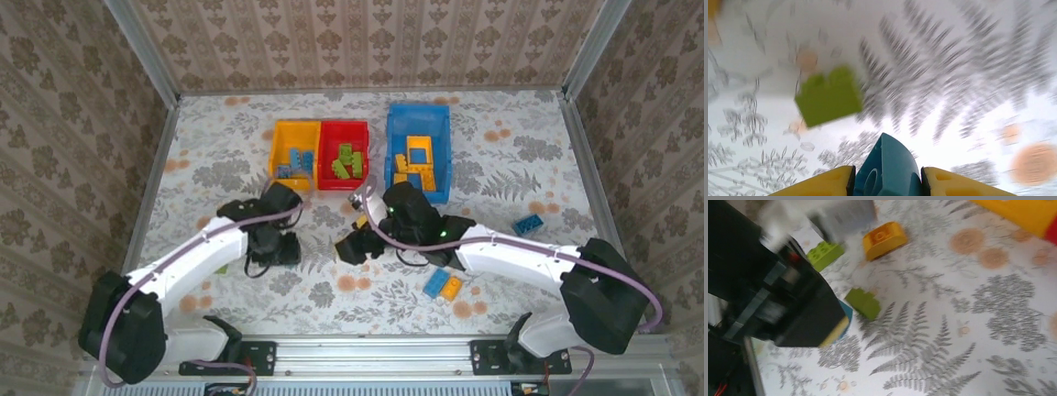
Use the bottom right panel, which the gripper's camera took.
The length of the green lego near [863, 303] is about 4.4 cm.
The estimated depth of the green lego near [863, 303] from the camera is 26.6 cm.
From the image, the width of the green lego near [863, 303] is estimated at 2.5 cm.
